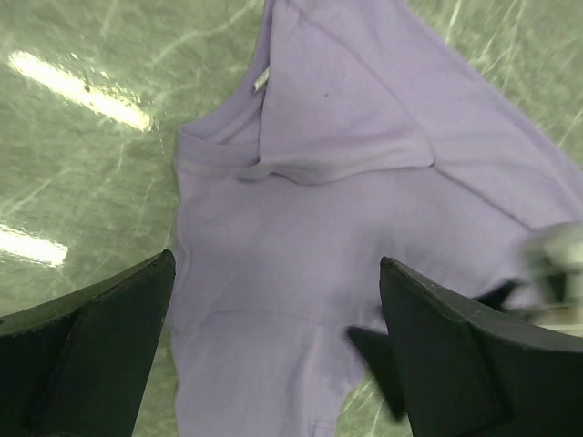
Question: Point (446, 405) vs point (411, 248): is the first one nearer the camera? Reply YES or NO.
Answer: YES.

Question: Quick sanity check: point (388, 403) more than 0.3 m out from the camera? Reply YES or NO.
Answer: NO.

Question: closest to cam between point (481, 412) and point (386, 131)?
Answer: point (481, 412)

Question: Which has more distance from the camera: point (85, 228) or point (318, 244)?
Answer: point (318, 244)

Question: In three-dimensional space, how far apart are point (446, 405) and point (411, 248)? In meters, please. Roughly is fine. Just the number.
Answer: 0.32

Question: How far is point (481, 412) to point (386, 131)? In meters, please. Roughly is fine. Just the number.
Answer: 0.32

